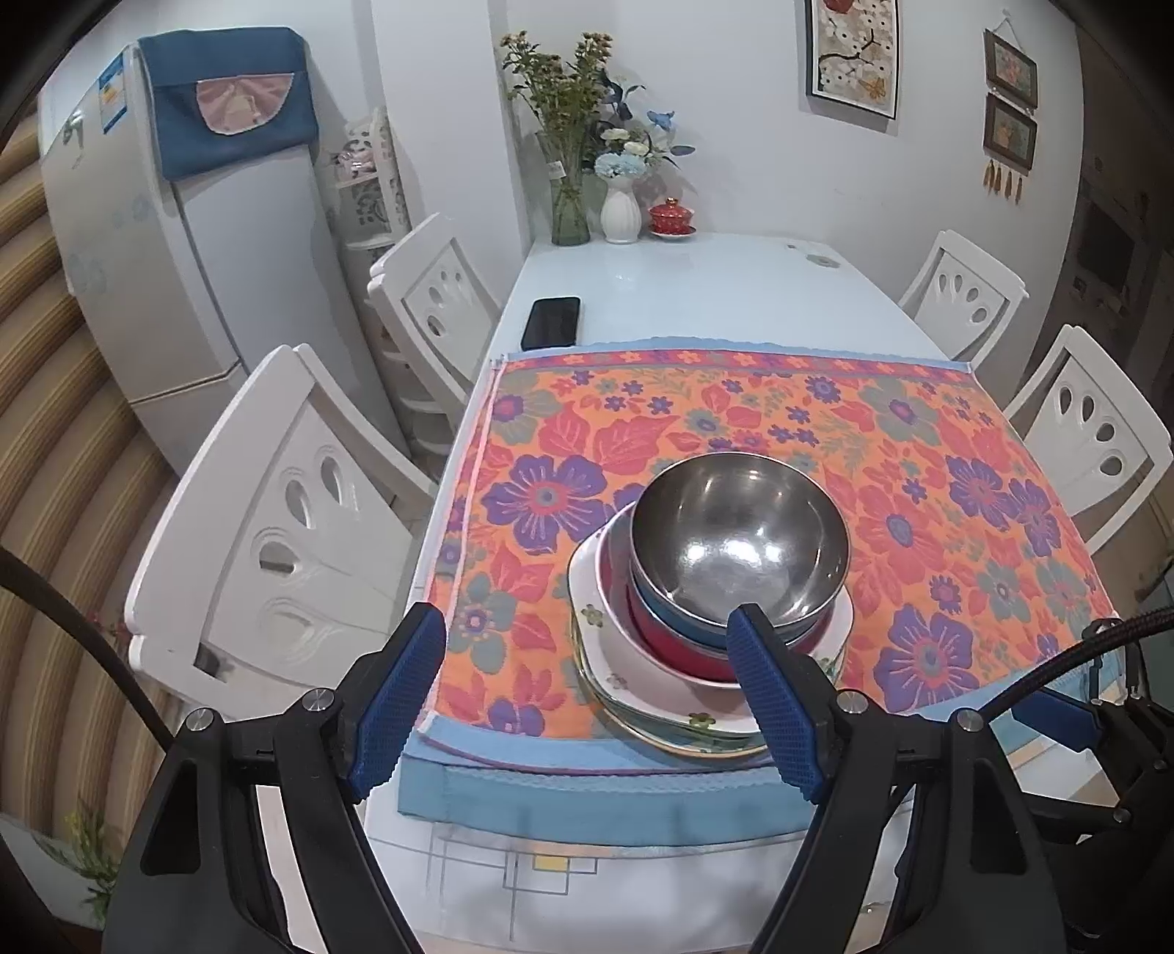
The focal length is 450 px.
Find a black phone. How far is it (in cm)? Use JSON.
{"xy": [551, 321], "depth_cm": 65.4}
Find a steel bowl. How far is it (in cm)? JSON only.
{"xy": [737, 543], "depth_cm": 24.7}
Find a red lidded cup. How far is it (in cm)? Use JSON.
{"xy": [670, 217], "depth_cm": 89.1}
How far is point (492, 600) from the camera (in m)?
0.340
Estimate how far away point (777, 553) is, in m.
0.239
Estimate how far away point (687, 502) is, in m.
0.253
